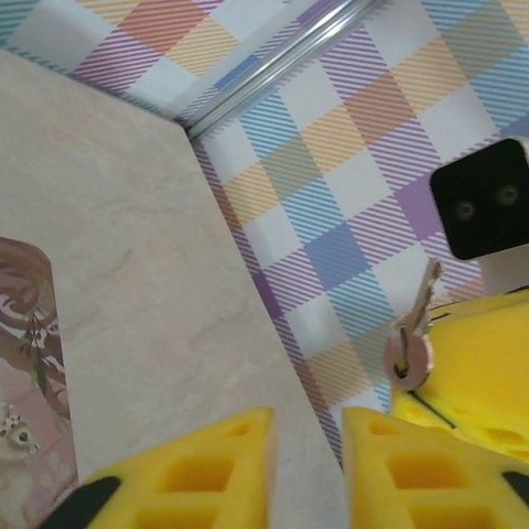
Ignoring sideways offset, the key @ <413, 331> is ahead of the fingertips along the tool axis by 16 millimeters.
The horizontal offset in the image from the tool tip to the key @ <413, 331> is 25 millimeters right.
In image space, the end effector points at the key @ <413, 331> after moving up.
